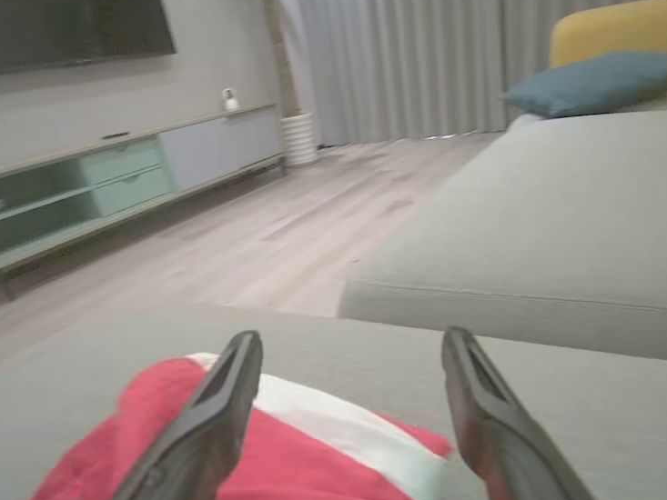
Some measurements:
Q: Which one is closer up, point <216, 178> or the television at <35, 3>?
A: the television at <35, 3>
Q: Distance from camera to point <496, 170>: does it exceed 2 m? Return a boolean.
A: false
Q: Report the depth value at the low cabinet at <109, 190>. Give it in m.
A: 2.23 m
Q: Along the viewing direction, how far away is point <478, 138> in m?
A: 3.40 m
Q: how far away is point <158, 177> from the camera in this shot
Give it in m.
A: 2.47 m
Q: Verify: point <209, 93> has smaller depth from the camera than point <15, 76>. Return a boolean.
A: false
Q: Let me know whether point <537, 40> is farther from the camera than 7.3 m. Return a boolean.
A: false
